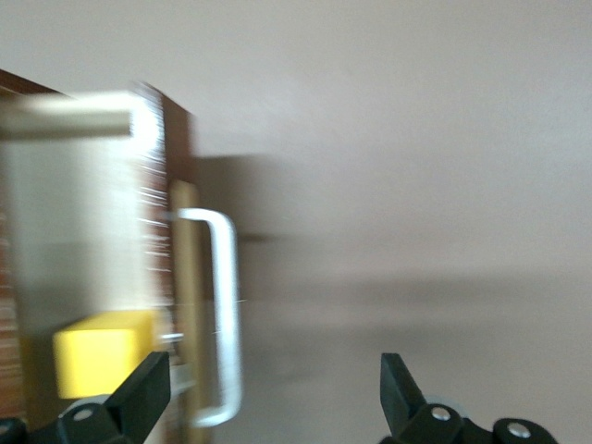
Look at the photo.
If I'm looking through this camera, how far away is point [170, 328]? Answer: 243 millimeters
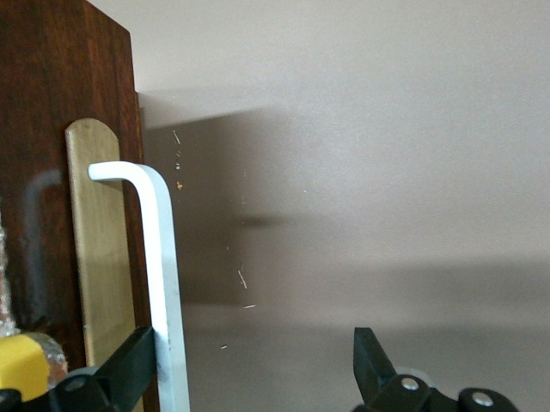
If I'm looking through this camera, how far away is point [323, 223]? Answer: 271 millimeters
